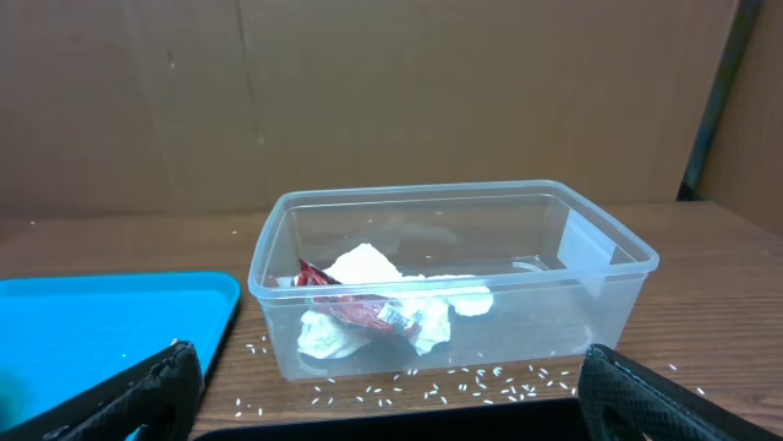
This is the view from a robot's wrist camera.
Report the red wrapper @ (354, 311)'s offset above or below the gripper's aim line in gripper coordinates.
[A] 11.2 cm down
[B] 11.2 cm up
A
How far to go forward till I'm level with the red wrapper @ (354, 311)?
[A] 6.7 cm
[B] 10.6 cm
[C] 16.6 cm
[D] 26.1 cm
C
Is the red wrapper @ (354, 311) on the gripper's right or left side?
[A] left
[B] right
A
